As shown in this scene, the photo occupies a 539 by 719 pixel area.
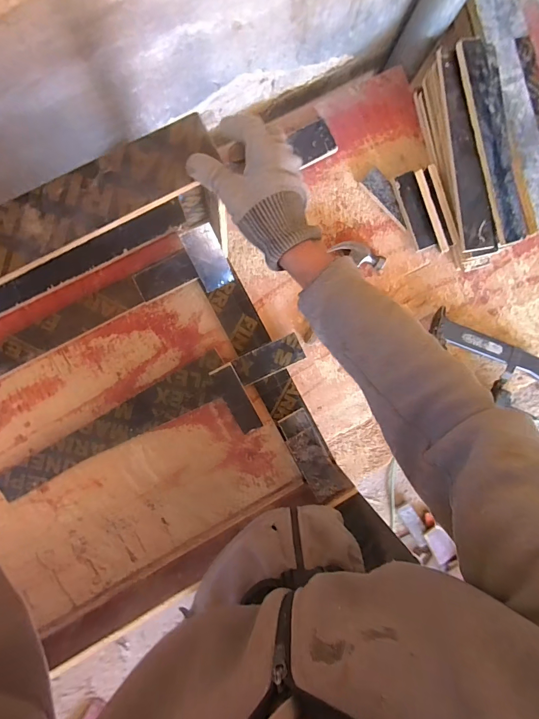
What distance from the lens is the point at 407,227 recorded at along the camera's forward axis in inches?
31.02

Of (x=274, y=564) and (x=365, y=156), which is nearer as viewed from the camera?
(x=274, y=564)

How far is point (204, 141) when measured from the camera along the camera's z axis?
14.53 inches

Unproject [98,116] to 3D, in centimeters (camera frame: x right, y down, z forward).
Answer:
(-26.8, -38.3, 56.2)

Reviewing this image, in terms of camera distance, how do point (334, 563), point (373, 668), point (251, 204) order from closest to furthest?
point (373, 668) → point (251, 204) → point (334, 563)

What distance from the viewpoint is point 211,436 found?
78.0 cm

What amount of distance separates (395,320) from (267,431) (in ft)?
1.661

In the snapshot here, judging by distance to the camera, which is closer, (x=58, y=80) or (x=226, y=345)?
(x=58, y=80)

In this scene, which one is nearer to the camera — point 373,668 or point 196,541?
point 373,668

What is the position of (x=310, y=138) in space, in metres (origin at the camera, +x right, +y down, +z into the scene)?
(0.088, -0.468, 0.757)

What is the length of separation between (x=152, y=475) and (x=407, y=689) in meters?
0.658

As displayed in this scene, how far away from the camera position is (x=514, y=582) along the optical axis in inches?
8.83

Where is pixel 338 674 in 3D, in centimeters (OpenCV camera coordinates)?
(4.3, 19.3, 21.9)

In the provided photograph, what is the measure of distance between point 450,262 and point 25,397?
960 millimetres

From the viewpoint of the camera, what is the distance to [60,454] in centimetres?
71.8

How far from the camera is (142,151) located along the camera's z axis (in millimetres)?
363

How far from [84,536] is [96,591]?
0.396 feet

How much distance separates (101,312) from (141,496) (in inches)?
15.61

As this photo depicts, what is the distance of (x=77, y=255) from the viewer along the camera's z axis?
0.710 m

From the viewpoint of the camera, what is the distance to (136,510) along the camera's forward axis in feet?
2.500

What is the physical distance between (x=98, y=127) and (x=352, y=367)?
570 millimetres

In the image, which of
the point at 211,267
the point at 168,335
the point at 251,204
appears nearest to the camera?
the point at 251,204

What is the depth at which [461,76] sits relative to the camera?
2.274 feet
